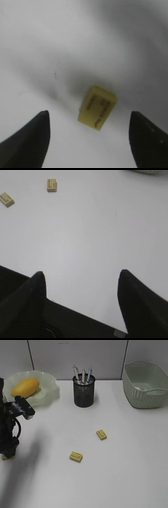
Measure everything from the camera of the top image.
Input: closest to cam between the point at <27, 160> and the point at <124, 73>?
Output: The point at <27, 160>.
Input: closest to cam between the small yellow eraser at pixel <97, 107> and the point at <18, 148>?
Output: The point at <18, 148>.
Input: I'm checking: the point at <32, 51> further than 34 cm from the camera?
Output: No.
